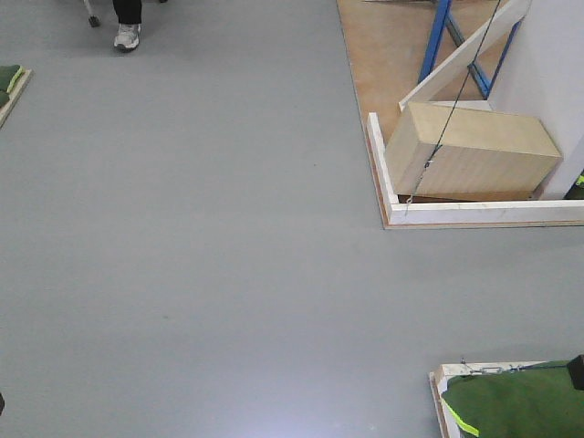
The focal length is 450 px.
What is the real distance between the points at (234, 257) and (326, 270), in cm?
31.6
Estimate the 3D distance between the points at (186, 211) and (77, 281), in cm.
44.1
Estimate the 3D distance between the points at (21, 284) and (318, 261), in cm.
99.4
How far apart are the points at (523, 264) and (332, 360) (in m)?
0.736
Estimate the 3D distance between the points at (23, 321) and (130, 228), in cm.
44.5
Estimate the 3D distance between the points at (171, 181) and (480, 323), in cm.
122.5
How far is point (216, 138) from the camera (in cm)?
195.9
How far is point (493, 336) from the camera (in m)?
1.356
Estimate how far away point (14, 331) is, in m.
1.369
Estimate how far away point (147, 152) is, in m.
1.921
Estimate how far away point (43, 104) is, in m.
2.147
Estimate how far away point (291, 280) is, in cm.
149.1
